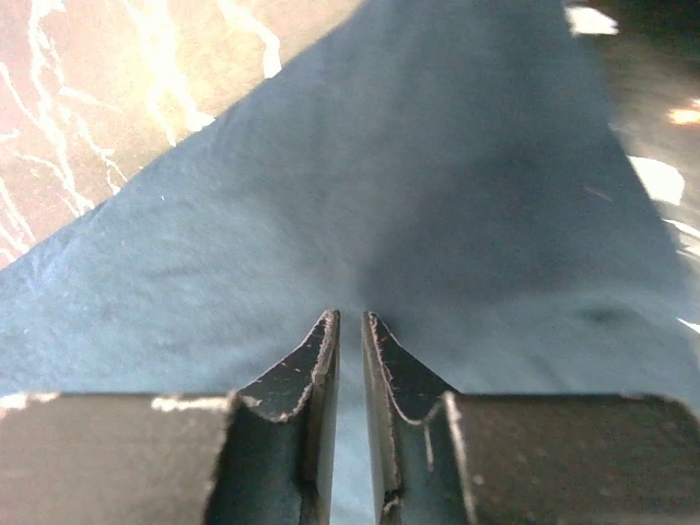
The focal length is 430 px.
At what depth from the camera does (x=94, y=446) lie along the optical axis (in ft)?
0.104

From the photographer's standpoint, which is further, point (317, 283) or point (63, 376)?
point (63, 376)

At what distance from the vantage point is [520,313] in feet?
0.493

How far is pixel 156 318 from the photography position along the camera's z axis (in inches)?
8.22

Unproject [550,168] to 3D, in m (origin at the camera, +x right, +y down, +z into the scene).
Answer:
(0.061, -0.031, 0.133)

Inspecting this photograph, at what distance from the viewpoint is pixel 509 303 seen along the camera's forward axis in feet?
0.491

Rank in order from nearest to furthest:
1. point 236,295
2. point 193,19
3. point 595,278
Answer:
1. point 595,278
2. point 193,19
3. point 236,295

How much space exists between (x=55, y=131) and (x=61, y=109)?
0.011 meters

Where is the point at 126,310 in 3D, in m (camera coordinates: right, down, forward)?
(-0.115, 0.022, 0.214)

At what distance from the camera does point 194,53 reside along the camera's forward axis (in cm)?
16.1

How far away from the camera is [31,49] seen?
0.184 meters

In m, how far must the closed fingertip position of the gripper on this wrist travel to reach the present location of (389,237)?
0.035

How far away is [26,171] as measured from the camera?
0.207 m

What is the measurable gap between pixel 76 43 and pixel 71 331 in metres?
0.146

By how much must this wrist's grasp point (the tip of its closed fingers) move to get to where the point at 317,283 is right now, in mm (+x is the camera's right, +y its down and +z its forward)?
(-13, -13, 25)

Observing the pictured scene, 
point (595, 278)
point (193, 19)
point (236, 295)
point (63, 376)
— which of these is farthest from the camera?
point (63, 376)

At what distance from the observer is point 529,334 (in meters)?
0.152

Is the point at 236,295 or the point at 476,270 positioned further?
the point at 236,295

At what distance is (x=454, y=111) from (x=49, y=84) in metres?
0.177

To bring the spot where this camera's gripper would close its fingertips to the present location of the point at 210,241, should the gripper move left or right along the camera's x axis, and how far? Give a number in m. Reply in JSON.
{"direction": "left", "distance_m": 0.060}

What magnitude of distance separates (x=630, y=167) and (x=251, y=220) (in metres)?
0.134

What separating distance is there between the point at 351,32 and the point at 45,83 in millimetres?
144

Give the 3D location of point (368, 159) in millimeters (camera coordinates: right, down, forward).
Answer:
(5, -38, 152)

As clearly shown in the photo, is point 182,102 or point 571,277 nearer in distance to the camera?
point 571,277

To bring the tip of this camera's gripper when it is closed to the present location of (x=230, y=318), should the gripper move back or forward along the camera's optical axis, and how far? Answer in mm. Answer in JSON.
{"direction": "forward", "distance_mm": 45}

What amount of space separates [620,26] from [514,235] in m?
0.065

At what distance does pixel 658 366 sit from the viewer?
0.464ft
